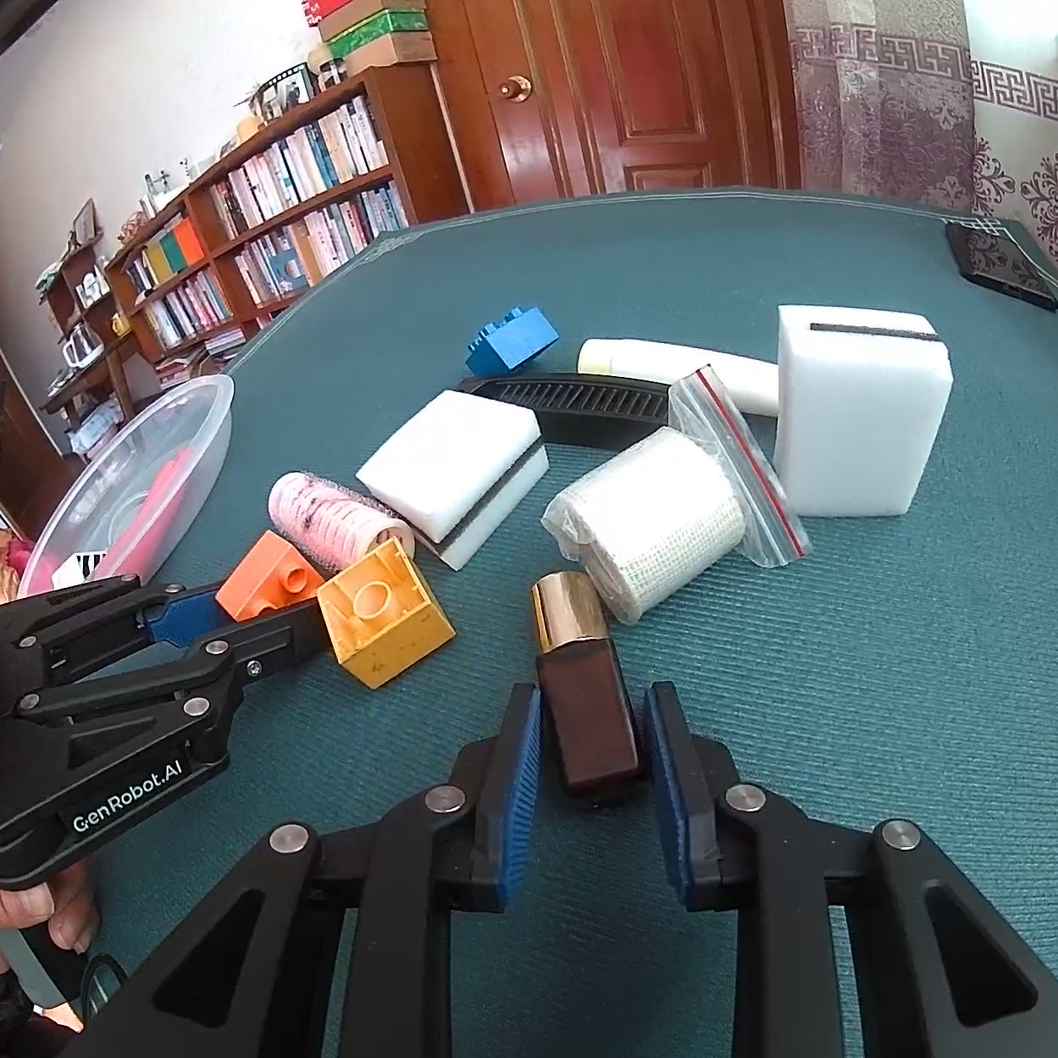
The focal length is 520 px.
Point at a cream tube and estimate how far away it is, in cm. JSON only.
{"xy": [754, 380], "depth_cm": 17.5}
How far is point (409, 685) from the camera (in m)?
0.143
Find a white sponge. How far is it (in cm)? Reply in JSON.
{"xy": [866, 380], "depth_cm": 11.0}
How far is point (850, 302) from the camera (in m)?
0.231
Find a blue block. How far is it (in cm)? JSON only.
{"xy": [504, 346], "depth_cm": 20.4}
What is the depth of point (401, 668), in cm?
14.1
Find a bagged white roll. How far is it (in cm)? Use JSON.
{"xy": [655, 514], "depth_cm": 12.1}
